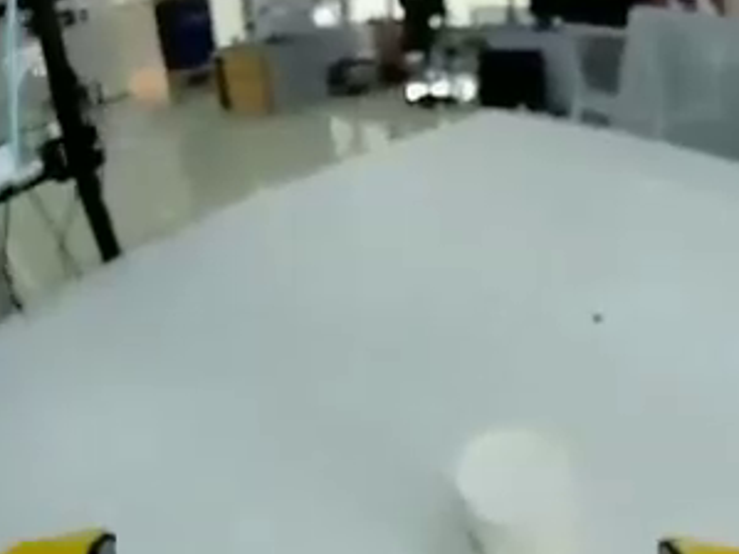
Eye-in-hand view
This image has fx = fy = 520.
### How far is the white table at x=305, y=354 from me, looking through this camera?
About 15.8in

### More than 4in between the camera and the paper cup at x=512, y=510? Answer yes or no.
Yes

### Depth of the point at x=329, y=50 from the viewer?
About 197.8in

